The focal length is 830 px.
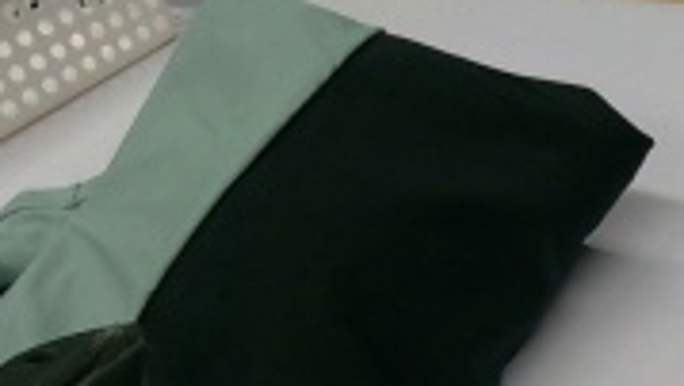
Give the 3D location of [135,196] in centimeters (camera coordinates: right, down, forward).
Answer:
(-6.1, 0.2, 26.4)

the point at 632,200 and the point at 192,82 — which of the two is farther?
the point at 632,200

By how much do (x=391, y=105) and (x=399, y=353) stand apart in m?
0.079

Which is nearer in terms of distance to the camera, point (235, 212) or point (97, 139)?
point (235, 212)

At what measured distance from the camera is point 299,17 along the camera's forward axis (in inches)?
11.07

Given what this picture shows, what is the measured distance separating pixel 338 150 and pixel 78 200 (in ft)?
0.356

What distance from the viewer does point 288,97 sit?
0.859ft

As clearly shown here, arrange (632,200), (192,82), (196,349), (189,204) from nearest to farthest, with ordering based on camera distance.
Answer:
(196,349) → (189,204) → (192,82) → (632,200)

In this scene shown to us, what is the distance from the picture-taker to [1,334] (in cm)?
24.6

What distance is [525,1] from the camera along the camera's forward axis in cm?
49.2

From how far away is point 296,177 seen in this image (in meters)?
0.244

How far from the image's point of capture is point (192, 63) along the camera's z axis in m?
0.286

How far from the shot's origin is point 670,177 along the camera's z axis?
0.316 m

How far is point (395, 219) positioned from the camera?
0.236 metres

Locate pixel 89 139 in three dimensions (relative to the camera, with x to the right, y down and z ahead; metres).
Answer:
(-0.138, -0.028, 0.495)

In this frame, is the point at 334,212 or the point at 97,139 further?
the point at 97,139

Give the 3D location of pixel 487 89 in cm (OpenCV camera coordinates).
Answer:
(4.7, -3.3, 26.7)

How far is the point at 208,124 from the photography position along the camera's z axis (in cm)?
26.7

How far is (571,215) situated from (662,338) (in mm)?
49

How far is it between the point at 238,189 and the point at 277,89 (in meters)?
0.037

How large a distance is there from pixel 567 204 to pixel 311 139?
0.265ft

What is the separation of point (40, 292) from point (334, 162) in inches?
3.65

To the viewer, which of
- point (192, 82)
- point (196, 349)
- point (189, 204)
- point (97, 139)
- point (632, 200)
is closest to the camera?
point (196, 349)
